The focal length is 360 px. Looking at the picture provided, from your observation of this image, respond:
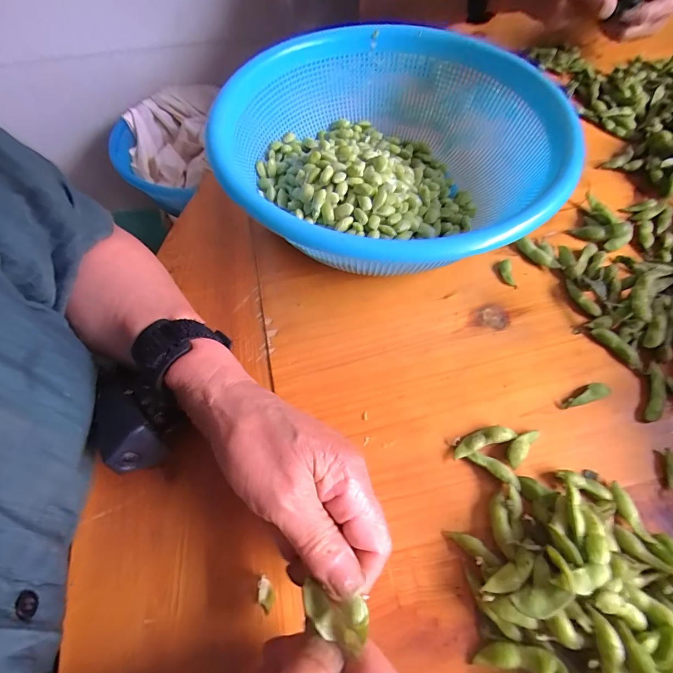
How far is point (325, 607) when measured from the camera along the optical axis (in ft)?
0.559

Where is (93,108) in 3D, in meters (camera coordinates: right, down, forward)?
(-0.669, -0.627, 0.984)

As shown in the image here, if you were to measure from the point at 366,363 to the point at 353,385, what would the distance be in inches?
0.86

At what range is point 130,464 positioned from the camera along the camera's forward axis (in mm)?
213

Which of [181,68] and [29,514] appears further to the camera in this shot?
[181,68]

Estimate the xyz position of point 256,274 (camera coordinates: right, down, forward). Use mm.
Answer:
(-73, -57, 326)

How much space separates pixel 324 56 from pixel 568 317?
32.5cm

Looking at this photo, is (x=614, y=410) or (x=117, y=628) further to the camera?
(x=614, y=410)

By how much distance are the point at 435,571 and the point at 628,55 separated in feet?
2.330

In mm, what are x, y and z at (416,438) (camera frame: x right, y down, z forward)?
(57, 73, 255)

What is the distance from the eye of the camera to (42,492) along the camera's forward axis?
0.193 metres

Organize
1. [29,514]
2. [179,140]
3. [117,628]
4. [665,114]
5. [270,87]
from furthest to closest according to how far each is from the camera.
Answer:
[179,140] > [665,114] > [270,87] > [117,628] > [29,514]

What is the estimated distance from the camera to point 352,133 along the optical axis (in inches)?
14.97

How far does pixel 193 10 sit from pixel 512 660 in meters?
1.051

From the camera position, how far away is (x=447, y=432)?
25.7 centimetres

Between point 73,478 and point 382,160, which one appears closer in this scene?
point 73,478

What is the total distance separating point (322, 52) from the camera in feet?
1.090

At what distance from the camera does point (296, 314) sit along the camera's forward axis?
303 mm

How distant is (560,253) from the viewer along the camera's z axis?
33.2 centimetres

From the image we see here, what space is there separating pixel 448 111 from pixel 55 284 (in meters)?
0.419

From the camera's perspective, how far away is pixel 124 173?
743mm

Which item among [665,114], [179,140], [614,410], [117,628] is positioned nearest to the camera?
[117,628]

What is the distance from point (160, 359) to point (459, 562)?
0.719 feet
